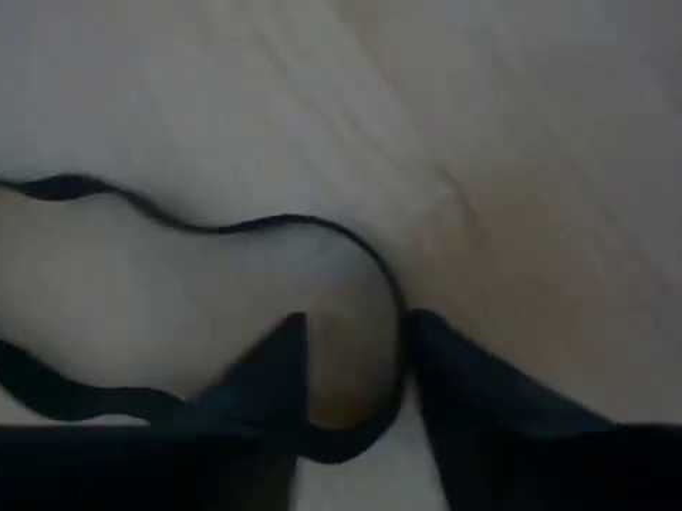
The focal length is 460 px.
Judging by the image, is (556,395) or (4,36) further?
(4,36)

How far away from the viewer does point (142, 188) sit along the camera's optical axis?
0.10 metres

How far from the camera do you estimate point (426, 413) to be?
9.5 centimetres

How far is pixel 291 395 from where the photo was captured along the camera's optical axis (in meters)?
0.08

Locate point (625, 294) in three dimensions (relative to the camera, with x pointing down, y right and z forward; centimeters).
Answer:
(0.7, 5.2, 8.7)

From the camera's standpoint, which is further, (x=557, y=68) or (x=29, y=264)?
(x=29, y=264)

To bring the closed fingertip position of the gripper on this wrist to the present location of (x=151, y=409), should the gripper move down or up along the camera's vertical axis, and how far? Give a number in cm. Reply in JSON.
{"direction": "down", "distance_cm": 1.8}

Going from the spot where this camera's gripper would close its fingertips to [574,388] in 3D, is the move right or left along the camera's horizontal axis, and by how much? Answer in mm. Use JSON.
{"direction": "right", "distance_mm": 40}

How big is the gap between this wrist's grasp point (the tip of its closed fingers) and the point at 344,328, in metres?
0.02

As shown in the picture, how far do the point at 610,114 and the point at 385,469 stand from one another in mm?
80

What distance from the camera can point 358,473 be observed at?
9.7 centimetres

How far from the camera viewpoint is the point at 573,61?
84 millimetres

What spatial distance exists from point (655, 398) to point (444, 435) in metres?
0.04

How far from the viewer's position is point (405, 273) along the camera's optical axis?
0.296 ft

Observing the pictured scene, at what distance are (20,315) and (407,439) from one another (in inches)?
3.83

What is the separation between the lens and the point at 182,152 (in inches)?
3.80

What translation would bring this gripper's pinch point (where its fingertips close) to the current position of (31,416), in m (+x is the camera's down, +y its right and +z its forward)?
(0.024, -0.087, 0.008)

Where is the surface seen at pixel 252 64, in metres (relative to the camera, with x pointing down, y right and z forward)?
(-0.039, -0.018, 0.092)

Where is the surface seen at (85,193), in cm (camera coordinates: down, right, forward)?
(-1.4, -5.9, 10.2)

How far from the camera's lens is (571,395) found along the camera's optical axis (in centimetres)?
9.0

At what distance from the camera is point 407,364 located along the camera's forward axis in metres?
0.10

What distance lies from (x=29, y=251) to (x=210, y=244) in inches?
1.94

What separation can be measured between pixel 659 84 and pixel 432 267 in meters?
0.05

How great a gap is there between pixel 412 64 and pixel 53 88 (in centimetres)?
8.1
